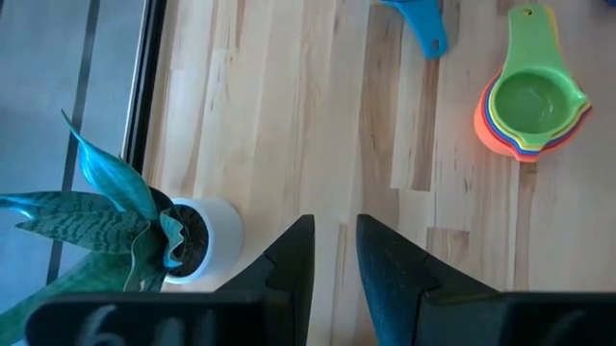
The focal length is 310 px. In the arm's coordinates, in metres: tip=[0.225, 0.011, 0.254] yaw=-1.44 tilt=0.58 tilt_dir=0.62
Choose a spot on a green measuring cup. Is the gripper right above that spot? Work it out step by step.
Green measuring cup: at (540, 97)
Spot straight below the gripper: (388, 225)
Error right in the picture ~ 0.147 m
Error up in the picture ~ 0.117 m
Picture right, in the arm's axes = (cos(yaw), sin(yaw)) = (cos(-1.44), sin(-1.44)) = (0.130, -0.991)
Picture up, in the arm's axes = (-sin(yaw), cos(yaw)) = (0.991, 0.130)
Move = error right * picture right + error up * picture up = 0.147 * (0.130, -0.991) + 0.117 * (0.991, 0.130) = (0.135, -0.130) m
Goal = tip + move = (0.225, 0.011) + (0.135, -0.130) = (0.360, -0.119) m
Distance to move = sqrt(0.135**2 + (-0.130)**2) = 0.187 m
Lined up (within 0.02 m)? 0.187 >= 0.02, so no
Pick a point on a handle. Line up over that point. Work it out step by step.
Handle: at (430, 37)
Spot straight below the gripper: (388, 225)
Error right in the picture ~ 0.058 m
Error up in the picture ~ 0.211 m
Picture right, in the arm's axes = (cos(yaw), sin(yaw)) = (cos(-1.44), sin(-1.44)) = (0.130, -0.991)
Picture up, in the arm's axes = (-sin(yaw), cos(yaw)) = (0.991, 0.130)
Move = error right * picture right + error up * picture up = 0.058 * (0.130, -0.991) + 0.211 * (0.991, 0.130) = (0.217, -0.030) m
Goal = tip + move = (0.225, 0.011) + (0.217, -0.030) = (0.442, -0.019) m
Distance to move = sqrt(0.217**2 + (-0.030)**2) = 0.219 m
Lined up to begin with (within 0.02 m)? 0.219 >= 0.02, so no
